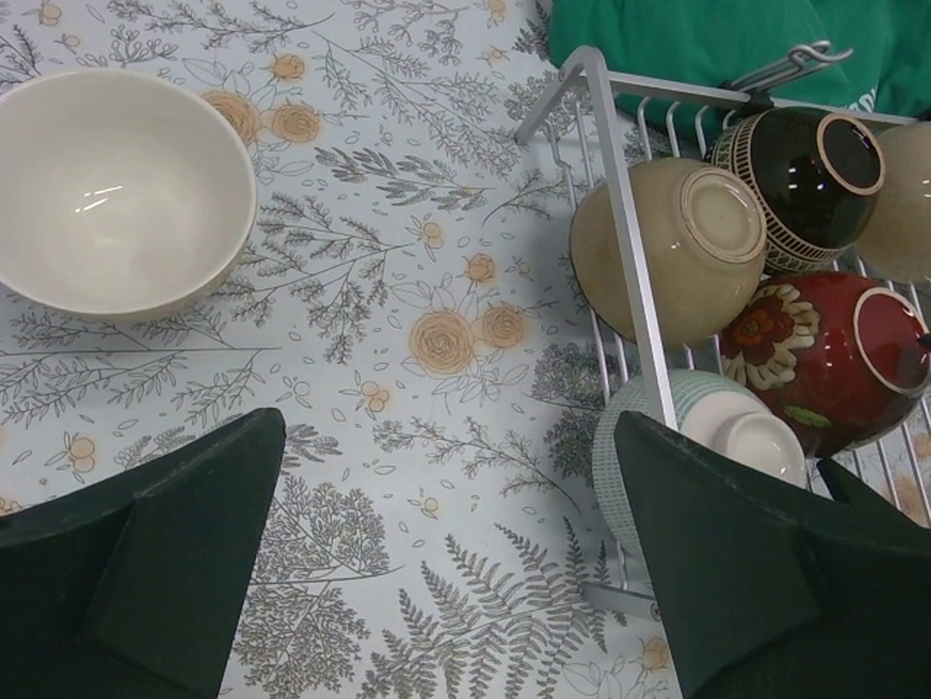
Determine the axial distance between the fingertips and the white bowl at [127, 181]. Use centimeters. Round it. roughly 18 cm
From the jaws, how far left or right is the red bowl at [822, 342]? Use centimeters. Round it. right by 19 cm
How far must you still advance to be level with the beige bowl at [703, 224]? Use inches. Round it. roughly 6 in
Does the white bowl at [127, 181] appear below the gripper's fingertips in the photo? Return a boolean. false
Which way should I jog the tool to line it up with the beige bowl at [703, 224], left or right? right
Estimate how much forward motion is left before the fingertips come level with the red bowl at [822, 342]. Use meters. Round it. roughly 0.11 m
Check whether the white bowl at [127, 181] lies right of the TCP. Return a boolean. false
